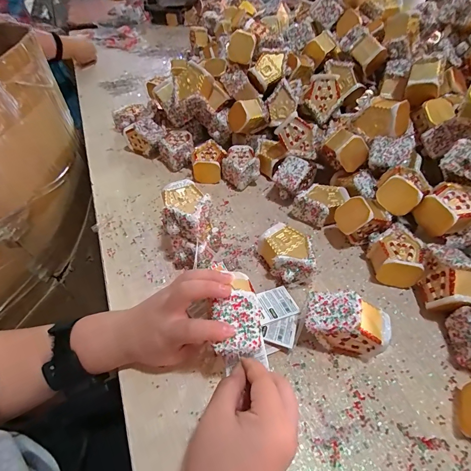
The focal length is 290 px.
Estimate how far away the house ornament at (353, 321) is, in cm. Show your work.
Edge pixels: (305, 325), (391, 325)
True size ~ 9.6 cm
Apparent size = 391 - 305 = 86 px
Depth = focal length * true size / apparent size = 290 * 9.6 / 86 = 32.4 cm
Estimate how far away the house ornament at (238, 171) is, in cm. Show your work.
Edge pixels: (240, 145), (240, 191)
True size ~ 8.5 cm
Apparent size = 191 - 145 = 46 px
Depth = focal length * true size / apparent size = 290 * 8.5 / 46 = 53.6 cm
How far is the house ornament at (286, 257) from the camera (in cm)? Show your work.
Edge pixels: (286, 224), (286, 285)
True size ~ 8.3 cm
Apparent size = 285 - 224 = 61 px
Depth = focal length * true size / apparent size = 290 * 8.3 / 61 = 39.5 cm
